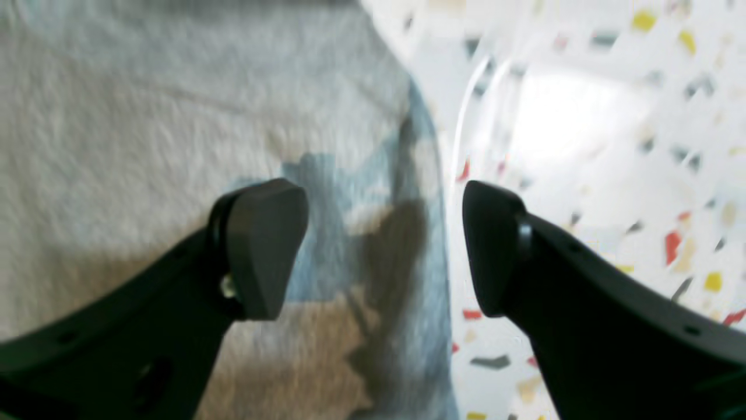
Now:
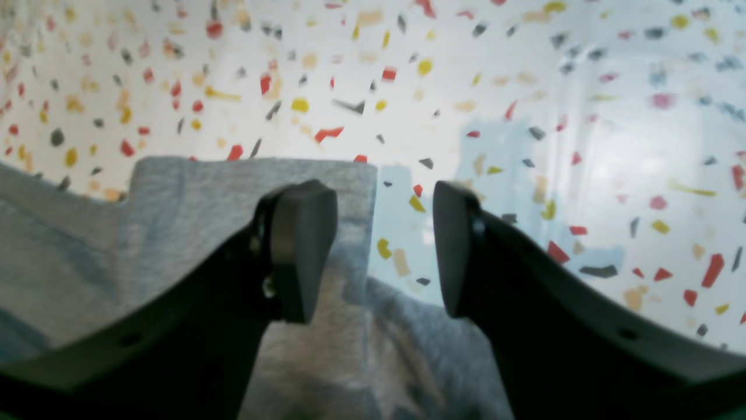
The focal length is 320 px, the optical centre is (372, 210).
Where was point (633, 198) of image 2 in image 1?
hidden
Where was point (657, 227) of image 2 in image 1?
hidden
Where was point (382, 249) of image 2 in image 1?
hidden
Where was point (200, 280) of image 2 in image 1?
on the gripper
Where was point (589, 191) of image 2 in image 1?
hidden
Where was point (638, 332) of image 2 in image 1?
on the gripper
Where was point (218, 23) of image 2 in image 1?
out of view
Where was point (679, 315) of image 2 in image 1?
hidden
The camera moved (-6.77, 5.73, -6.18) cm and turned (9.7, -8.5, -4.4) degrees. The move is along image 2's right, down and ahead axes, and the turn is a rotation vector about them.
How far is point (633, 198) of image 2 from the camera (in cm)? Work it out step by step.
In image 1: hidden, so can't triangulate
Depth by eye ≈ 19.7 cm
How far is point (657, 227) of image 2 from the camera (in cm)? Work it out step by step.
In image 1: hidden, so can't triangulate
Depth by eye ≈ 19.3 cm
